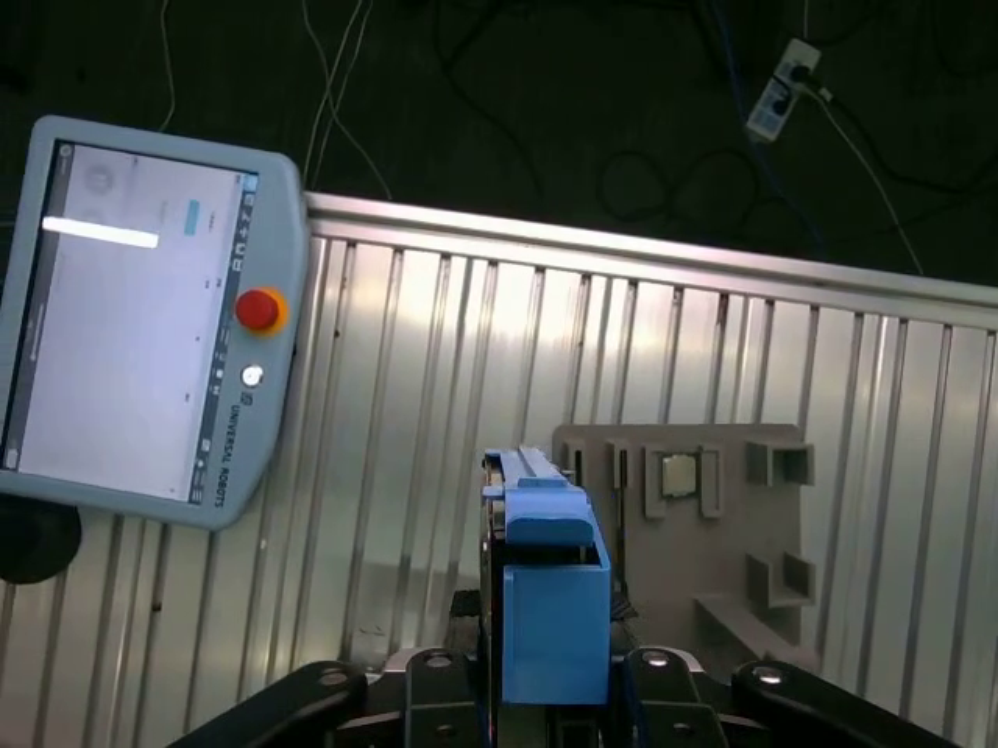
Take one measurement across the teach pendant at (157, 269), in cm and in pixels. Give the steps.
Real span ≈ 29.5 cm
Edges: (117, 512), (179, 137)
Apparent span = √((179 − 117)² + (512 − 137)²) = 380 px
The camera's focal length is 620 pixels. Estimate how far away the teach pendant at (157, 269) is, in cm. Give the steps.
Distance from the camera = focal length × real span / apparent span = 620 × 29.5 / 380 = 48.1 cm
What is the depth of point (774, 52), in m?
1.372
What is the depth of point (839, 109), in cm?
138.2
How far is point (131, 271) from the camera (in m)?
0.480
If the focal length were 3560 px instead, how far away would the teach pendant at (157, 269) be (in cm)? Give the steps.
Distance from the camera = focal length × real span / apparent span = 3560 × 29.5 / 380 = 276.4 cm
